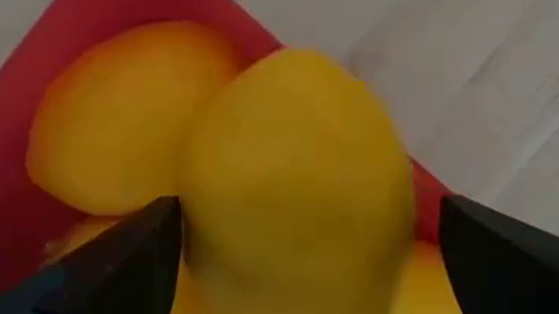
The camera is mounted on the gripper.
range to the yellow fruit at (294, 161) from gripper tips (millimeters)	16
